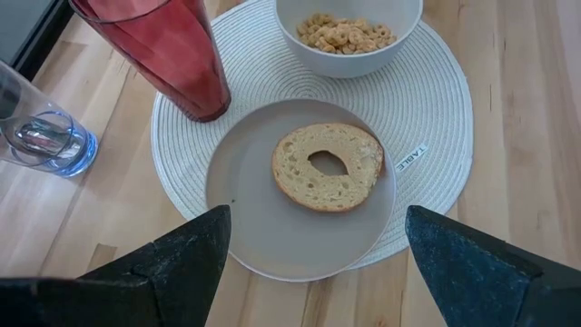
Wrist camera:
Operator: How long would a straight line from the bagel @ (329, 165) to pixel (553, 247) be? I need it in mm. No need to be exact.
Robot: 220 mm
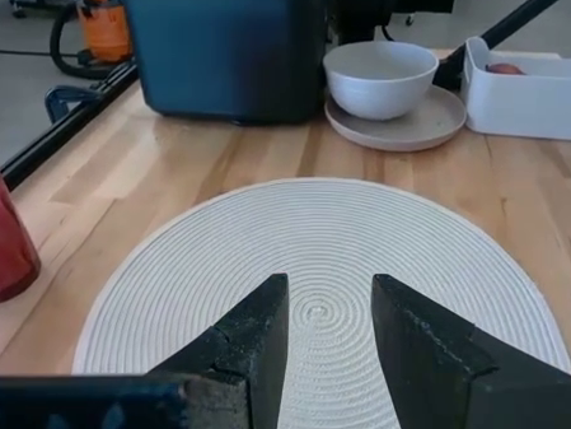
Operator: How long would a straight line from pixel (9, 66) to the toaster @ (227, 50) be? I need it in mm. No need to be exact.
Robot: 3545 mm
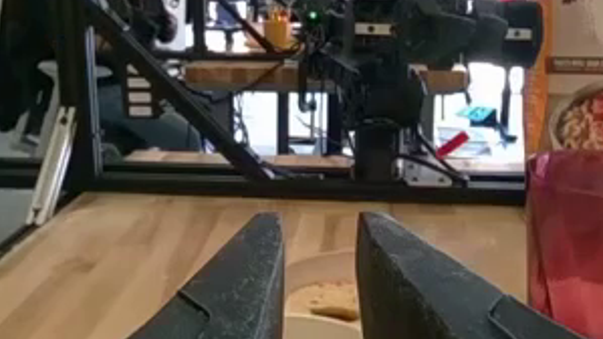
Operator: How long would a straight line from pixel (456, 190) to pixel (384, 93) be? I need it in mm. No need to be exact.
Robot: 179 mm
